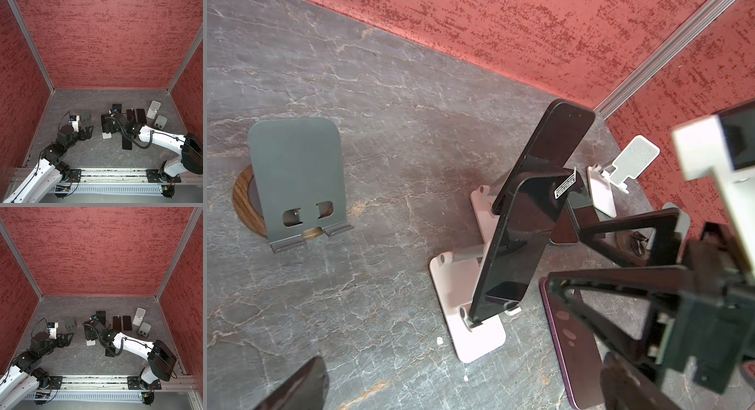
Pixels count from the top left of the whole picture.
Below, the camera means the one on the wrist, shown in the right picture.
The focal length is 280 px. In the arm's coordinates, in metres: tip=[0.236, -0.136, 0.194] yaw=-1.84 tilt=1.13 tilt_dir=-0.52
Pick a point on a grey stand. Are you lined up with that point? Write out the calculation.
Grey stand: pixel (295, 174)
Spot straight below the gripper: (356, 399)
Error right in the image ≈ -0.091 m
Error up in the image ≈ 0.146 m
Image right, in the arm's axes = (cos(yaw), sin(yaw)) = (cos(-1.84), sin(-1.84)) = (-0.266, -0.964)
Image up, in the arm's axes = (-sin(yaw), cos(yaw)) = (0.964, -0.266)
Move = error right * image right + error up * image up = -0.091 * (-0.266, -0.964) + 0.146 * (0.964, -0.266) = (0.165, 0.049) m
New position = tip + move = (0.236, -0.136) + (0.165, 0.049) = (0.401, -0.087) m
Distance to move = sqrt(0.165^2 + 0.049^2) = 0.172 m
Lined up (within 0.02 m)? 0.172 >= 0.02, so no
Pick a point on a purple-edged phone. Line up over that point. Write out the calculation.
Purple-edged phone: pixel (576, 351)
Spot straight below the gripper: (356, 399)
Error right in the image ≈ 0.263 m
Error up in the image ≈ 0.052 m
Image right, in the arm's axes = (cos(yaw), sin(yaw)) = (cos(-1.84), sin(-1.84)) = (-0.266, -0.964)
Image up, in the arm's axes = (-sin(yaw), cos(yaw)) = (0.964, -0.266)
Move = error right * image right + error up * image up = 0.263 * (-0.266, -0.964) + 0.052 * (0.964, -0.266) = (-0.020, -0.267) m
New position = tip + move = (0.236, -0.136) + (-0.020, -0.267) = (0.216, -0.403) m
Distance to move = sqrt((-0.020)^2 + (-0.267)^2) = 0.268 m
Lined up already (within 0.02 m)? 0.268 >= 0.02, so no
